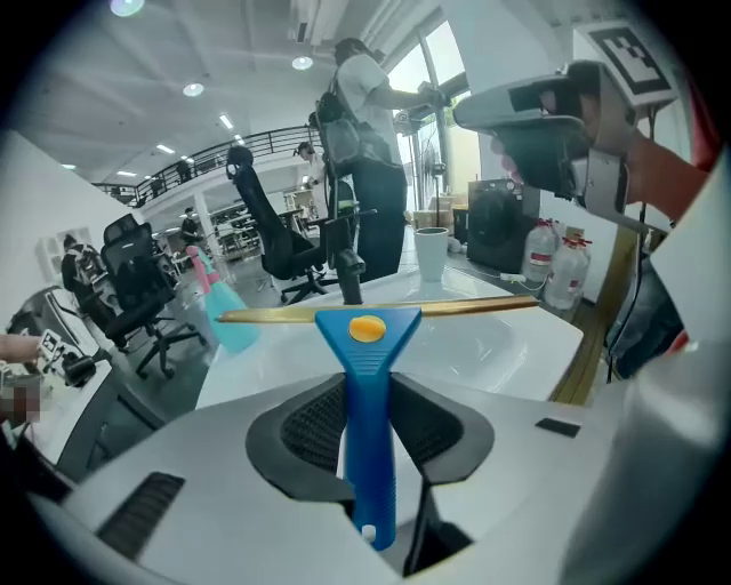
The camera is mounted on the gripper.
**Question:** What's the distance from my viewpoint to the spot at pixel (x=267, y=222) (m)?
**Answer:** 0.91

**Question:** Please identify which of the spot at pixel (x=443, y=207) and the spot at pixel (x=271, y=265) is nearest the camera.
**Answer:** spot at pixel (x=271, y=265)

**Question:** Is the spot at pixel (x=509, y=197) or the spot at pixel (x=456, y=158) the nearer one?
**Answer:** spot at pixel (x=509, y=197)

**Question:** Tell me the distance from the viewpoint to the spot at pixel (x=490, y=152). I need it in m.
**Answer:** 1.65

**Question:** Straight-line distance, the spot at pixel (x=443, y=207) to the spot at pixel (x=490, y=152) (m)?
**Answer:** 1.15

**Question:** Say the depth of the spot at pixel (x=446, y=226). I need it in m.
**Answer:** 2.71

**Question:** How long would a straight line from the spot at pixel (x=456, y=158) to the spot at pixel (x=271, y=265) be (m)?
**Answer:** 3.43

